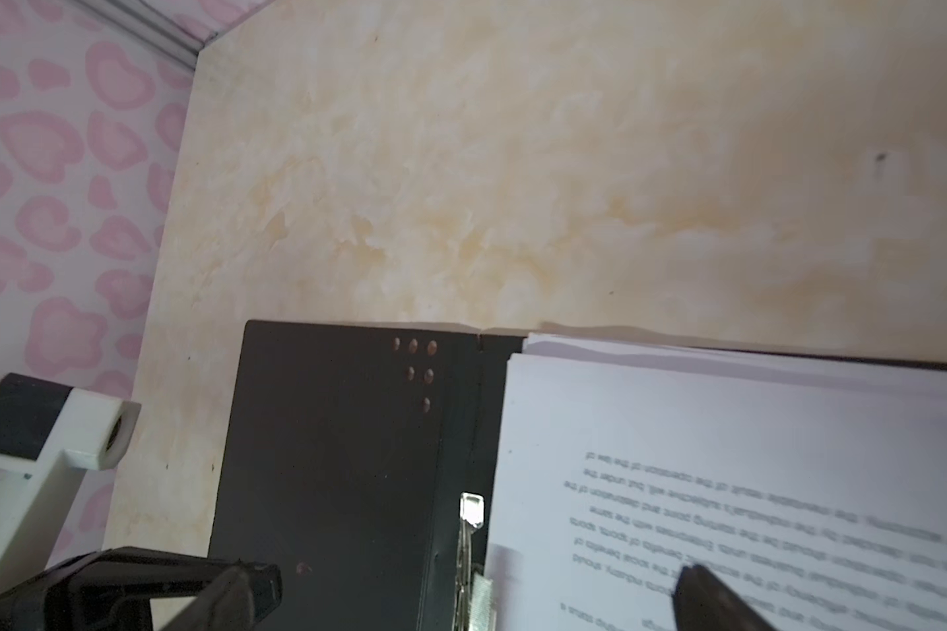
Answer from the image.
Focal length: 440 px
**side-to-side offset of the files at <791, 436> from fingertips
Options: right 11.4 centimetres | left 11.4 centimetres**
right 11.4 centimetres

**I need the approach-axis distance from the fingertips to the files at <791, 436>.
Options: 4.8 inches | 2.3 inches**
2.3 inches

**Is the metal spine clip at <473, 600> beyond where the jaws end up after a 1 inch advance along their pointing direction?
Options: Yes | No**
Yes

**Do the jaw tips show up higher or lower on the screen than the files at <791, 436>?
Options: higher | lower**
lower

